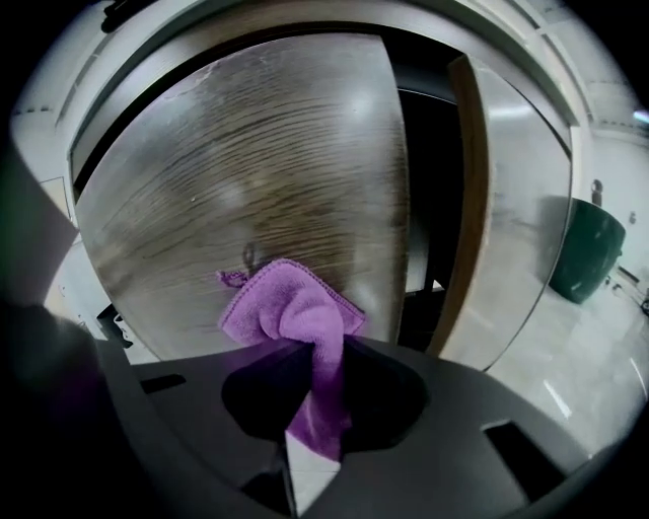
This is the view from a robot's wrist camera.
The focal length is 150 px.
What's the depth to the spot at pixel (236, 307), in centimetres? Answer in a sentence. -> The z-distance from the camera to the spot at pixel (236, 307) is 10.6 centimetres.
Quick sanity check: the spot at pixel (268, 202) more than 12 centimetres out from the camera? -> No
how far between the spot at pixel (268, 202) and the spot at pixel (357, 133)
(in centimetres) Answer in a sentence. -> The actual distance between the spot at pixel (268, 202) and the spot at pixel (357, 133) is close to 6.2 centimetres.
Using depth, how far is the spot at pixel (236, 307) from the spot at pixel (360, 271), in centimetres? Answer in a sentence. -> Measured point to point, the spot at pixel (236, 307) and the spot at pixel (360, 271) are 9.6 centimetres apart.
How far away from the viewer does the spot at pixel (360, 271) sit, in centimetres? Answer in a sentence. -> The spot at pixel (360, 271) lies at roughly 10.1 centimetres from the camera.
Range to the spot at pixel (371, 204), in centimetres? Answer in a sentence. -> The spot at pixel (371, 204) appears at a camera distance of 8.5 centimetres.
Could you work out the distance between the spot at pixel (371, 204) and the spot at pixel (335, 381), in centimetres? Answer in a sentence. -> In the real scene, the spot at pixel (371, 204) and the spot at pixel (335, 381) are separated by 12.0 centimetres, point to point.
From where the camera is, is the spot at pixel (201, 341) the more distant one compared to the spot at pixel (335, 381)? -> Yes
